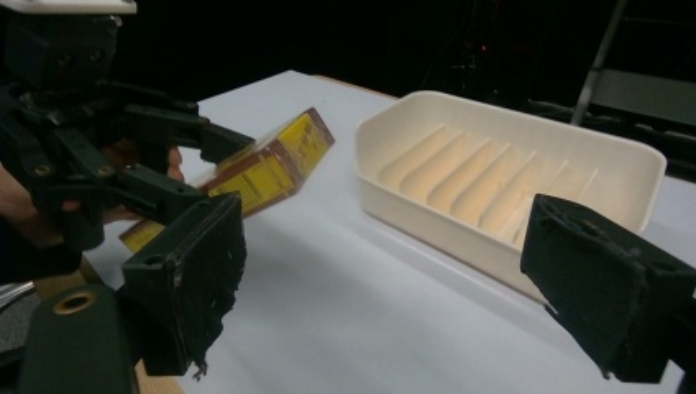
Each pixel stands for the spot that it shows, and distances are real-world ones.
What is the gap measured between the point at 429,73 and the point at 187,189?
1684 mm

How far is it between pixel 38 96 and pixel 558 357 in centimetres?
35.3

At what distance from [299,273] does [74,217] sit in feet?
0.56

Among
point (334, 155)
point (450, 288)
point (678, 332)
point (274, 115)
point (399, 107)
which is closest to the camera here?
point (678, 332)

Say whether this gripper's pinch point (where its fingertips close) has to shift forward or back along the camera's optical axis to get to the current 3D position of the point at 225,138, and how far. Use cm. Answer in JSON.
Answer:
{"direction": "forward", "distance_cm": 10.8}

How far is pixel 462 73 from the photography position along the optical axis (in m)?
1.88

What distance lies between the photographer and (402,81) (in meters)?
1.73

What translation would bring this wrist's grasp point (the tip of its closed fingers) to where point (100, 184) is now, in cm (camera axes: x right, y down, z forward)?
(-12.0, -1.2, 4.7)

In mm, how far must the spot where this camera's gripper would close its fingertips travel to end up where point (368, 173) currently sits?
262

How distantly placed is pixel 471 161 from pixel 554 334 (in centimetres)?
16.2

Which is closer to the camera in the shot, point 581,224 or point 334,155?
point 581,224

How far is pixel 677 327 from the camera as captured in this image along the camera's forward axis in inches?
2.39

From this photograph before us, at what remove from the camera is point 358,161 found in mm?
359

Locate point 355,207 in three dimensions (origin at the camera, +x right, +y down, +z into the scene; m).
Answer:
(0.009, 0.012, 0.390)

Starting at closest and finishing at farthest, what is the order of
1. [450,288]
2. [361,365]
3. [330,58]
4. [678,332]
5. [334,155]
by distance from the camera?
[678,332] → [361,365] → [450,288] → [334,155] → [330,58]

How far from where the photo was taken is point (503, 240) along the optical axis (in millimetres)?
271

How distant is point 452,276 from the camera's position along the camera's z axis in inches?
12.16

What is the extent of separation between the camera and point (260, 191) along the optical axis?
15.9cm

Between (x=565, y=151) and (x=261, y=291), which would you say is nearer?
(x=261, y=291)

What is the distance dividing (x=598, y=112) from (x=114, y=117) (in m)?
2.21

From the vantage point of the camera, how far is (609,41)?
135.9cm

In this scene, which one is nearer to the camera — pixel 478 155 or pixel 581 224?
pixel 581 224

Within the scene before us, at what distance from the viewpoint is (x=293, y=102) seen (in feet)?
2.08

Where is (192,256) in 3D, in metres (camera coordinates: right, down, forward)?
(-0.029, 0.011, 0.067)

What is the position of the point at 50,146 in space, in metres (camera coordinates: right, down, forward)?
(-0.149, -0.025, 0.177)

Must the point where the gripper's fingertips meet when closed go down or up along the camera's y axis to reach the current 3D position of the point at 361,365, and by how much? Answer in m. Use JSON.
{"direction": "down", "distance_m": 0.111}

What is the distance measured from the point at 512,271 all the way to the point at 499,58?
208.8cm
